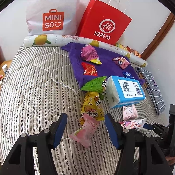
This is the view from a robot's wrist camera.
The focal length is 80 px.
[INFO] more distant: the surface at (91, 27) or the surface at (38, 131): The surface at (91, 27).
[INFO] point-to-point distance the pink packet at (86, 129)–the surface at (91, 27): 42 centimeters.
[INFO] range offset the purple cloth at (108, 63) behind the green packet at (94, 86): 18 centimeters.
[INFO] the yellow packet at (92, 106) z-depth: 19 centimeters.
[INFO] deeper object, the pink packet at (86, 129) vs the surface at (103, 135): The surface at (103, 135).
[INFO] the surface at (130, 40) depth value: 55 centimeters.
